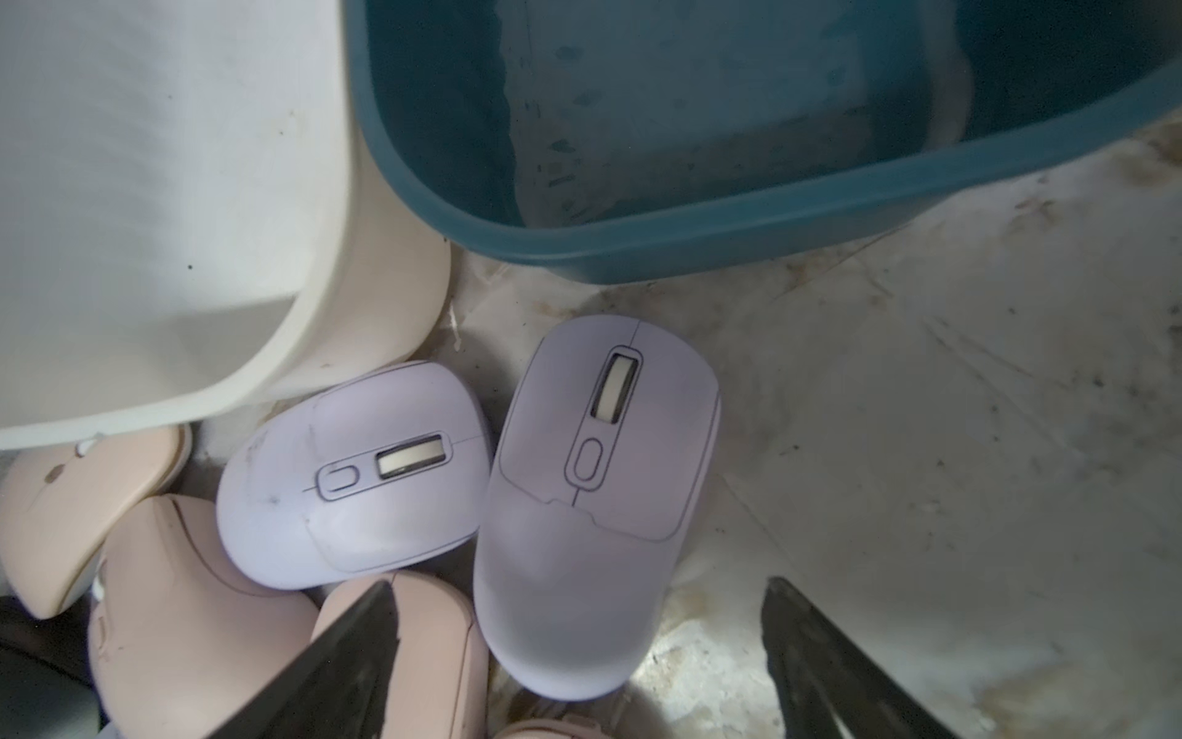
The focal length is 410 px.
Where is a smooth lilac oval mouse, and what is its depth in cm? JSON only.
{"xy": [605, 450], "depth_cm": 10.4}
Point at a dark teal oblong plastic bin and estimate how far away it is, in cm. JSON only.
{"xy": [605, 140], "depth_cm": 14.1}
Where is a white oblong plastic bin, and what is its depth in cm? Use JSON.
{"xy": [223, 268], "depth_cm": 17.8}
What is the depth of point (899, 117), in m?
0.121
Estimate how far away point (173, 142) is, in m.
0.185
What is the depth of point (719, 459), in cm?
13.0
